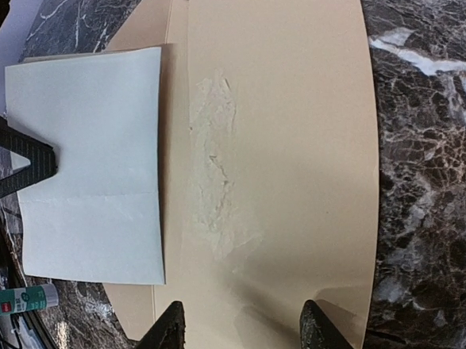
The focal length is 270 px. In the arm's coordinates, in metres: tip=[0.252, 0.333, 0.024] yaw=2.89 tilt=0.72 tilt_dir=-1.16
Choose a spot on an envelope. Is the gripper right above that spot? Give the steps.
Envelope: pixel (269, 197)
Where the gripper would land: (257, 303)
Error right in the picture ≈ 0.006 m
Error up in the picture ≈ 0.045 m
Picture right, in the arm's axes = (cos(yaw), sin(yaw)) = (cos(2.89), sin(2.89)) = (-0.969, 0.249)
Picture up, in the arm's axes = (-sin(yaw), cos(yaw)) = (-0.249, -0.969)
Move = error right × picture right + error up × picture up = 0.006 × (-0.969, 0.249) + 0.045 × (-0.249, -0.969) = (-0.017, -0.042) m
Goal = tip + move = (0.252, 0.333) + (-0.017, -0.042) = (0.235, 0.291) m
Distance to move = √((-0.017)² + (-0.042)²) = 0.045 m
Lined up (within 0.02 m)? 0.045 ≥ 0.02, so no
